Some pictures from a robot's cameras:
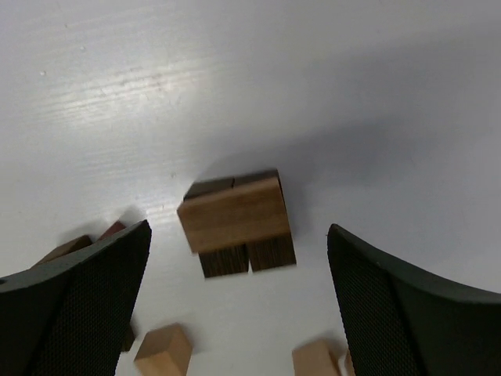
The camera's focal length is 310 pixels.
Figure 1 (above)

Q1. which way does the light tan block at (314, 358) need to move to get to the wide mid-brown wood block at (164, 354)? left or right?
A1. left

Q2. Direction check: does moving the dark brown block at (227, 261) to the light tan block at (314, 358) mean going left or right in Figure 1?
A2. right

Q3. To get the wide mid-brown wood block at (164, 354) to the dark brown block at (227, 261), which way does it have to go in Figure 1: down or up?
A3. up

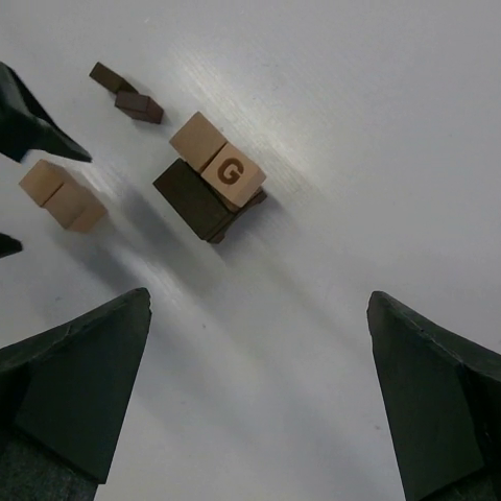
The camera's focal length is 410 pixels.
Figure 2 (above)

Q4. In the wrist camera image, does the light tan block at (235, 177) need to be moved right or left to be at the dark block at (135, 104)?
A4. left

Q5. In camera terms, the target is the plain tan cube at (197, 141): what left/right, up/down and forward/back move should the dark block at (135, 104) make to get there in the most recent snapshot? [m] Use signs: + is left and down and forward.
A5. -0.061, 0.044, -0.053

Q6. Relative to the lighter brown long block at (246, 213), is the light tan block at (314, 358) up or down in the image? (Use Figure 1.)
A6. down

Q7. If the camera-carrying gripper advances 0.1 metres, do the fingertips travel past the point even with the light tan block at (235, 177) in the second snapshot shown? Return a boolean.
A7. False

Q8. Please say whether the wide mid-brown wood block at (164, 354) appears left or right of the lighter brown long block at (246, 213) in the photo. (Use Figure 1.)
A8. left

